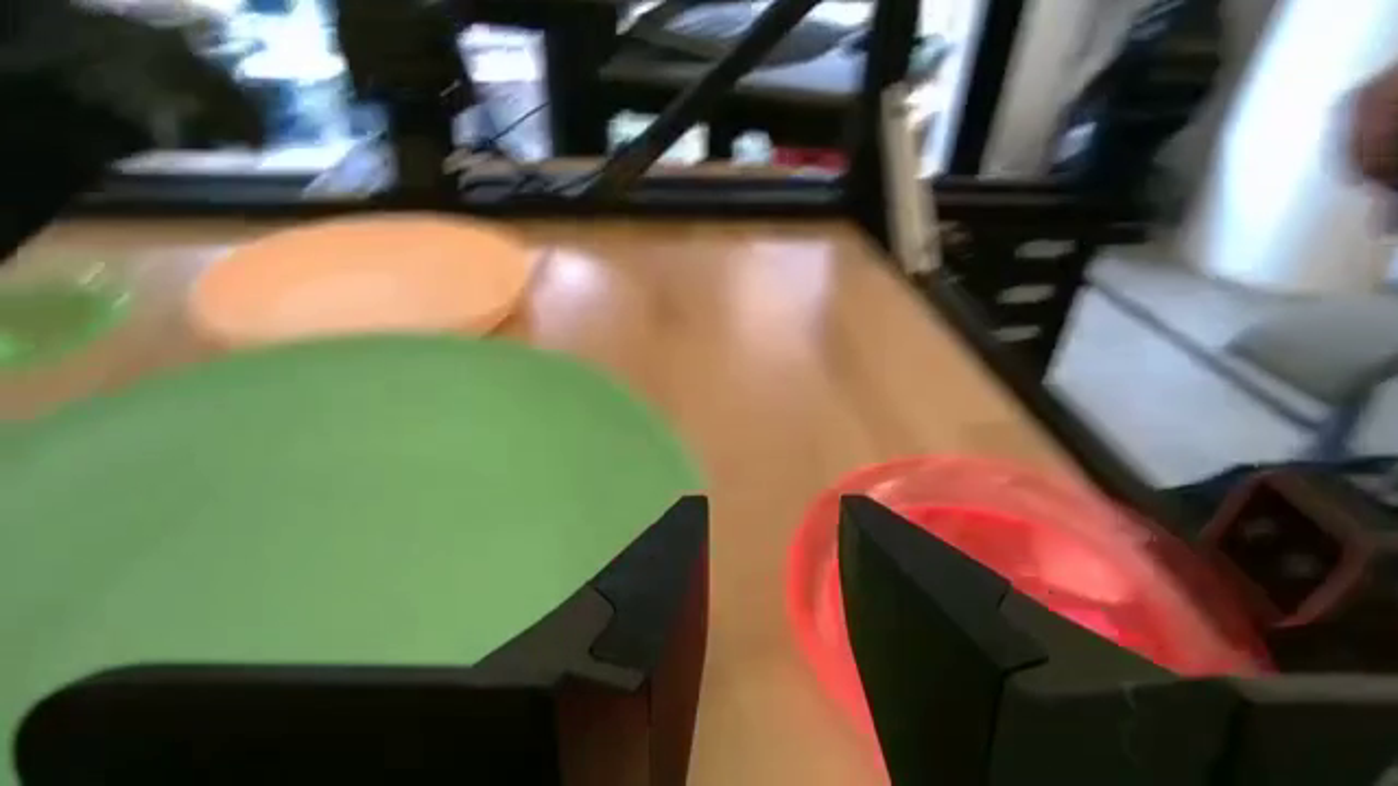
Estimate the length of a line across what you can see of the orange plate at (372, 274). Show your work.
Real span ≈ 18.8 cm
Edges: (196, 286), (532, 268)
Apparent span = √((532 − 196)² + (286 − 268)²) = 336 px
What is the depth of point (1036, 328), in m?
0.672
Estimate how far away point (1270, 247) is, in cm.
231.0
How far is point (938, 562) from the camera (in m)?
0.081
